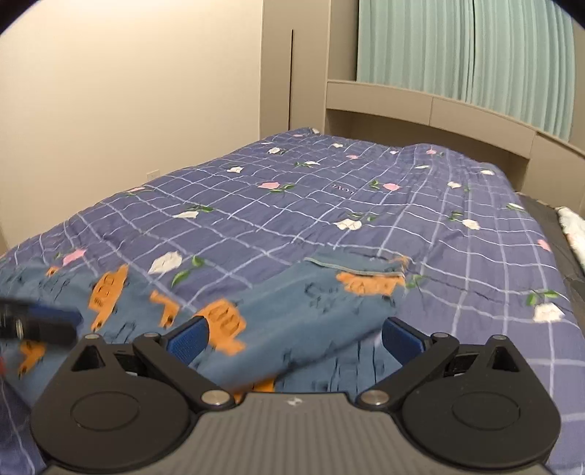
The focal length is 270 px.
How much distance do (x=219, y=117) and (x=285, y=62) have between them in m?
0.626

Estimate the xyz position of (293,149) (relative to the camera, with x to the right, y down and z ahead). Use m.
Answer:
(-0.009, -0.363, 0.896)

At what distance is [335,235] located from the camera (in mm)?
416

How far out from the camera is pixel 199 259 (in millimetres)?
345

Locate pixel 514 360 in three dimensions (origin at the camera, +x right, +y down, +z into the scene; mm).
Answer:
(70, 34, 61)

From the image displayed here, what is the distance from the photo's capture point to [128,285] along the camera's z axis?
286 millimetres

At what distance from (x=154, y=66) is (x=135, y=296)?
4.688 feet

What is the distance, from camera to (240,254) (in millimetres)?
362

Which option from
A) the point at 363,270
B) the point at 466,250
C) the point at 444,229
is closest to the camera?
the point at 363,270

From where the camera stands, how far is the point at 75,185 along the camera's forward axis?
96.6 centimetres

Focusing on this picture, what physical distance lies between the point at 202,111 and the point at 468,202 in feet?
5.110

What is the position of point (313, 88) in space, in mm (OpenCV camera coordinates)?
(121, -1116, 1578)

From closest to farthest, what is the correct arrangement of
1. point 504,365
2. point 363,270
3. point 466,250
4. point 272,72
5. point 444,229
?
point 504,365, point 363,270, point 466,250, point 444,229, point 272,72

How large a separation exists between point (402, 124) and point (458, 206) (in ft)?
4.234

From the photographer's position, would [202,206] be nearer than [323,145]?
Yes

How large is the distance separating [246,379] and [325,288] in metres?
0.139

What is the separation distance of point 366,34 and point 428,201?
6.283 ft

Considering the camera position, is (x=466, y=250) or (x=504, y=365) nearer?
(x=504, y=365)

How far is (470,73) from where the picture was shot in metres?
1.306

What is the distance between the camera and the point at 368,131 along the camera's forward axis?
170.0 cm

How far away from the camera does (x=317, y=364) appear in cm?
20.5

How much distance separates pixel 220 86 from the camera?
148.0cm

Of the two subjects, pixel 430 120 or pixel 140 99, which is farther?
pixel 430 120
